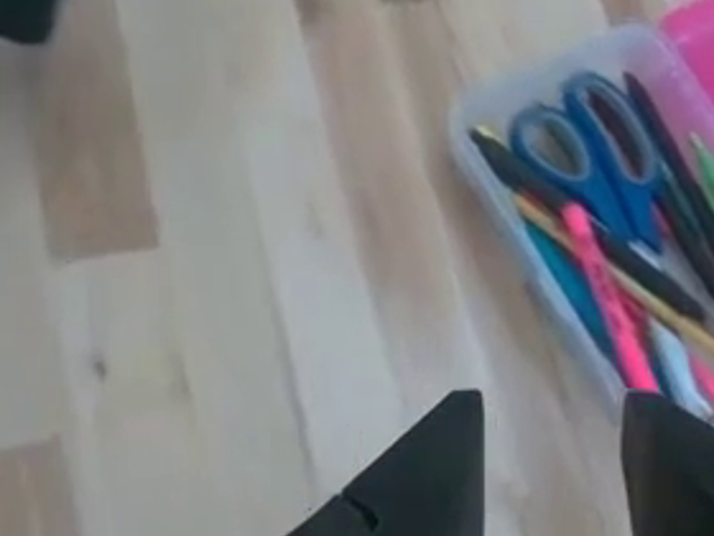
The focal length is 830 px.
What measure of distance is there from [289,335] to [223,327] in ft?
0.096

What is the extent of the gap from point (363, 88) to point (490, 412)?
0.582 ft

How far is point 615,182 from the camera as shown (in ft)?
1.321

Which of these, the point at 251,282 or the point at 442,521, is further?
the point at 251,282

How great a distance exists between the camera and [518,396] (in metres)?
0.386

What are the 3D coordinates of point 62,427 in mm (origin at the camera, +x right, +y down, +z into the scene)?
(-120, 66, 361)

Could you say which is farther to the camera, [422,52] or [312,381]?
[422,52]

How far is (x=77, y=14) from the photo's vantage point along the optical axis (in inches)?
16.80

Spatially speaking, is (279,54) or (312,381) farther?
(279,54)

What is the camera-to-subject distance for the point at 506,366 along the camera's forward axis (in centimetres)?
39.1

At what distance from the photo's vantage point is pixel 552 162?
0.407m

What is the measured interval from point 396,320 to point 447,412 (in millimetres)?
297

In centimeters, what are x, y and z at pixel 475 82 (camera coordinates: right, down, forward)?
(6.5, -9.9, 44.2)

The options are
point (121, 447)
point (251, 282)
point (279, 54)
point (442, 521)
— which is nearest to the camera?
point (442, 521)

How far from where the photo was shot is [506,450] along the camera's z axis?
0.377 metres

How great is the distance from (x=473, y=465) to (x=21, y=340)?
12.79 inches

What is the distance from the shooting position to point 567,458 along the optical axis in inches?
14.92

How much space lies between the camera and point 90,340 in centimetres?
37.4

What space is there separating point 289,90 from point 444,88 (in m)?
0.081

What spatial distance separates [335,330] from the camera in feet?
1.272

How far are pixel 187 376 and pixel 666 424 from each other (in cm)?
30.5

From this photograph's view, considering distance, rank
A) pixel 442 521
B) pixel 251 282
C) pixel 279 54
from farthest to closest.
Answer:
pixel 279 54 > pixel 251 282 > pixel 442 521

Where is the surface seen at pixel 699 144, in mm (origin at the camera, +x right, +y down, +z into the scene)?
(180, -65, 414)
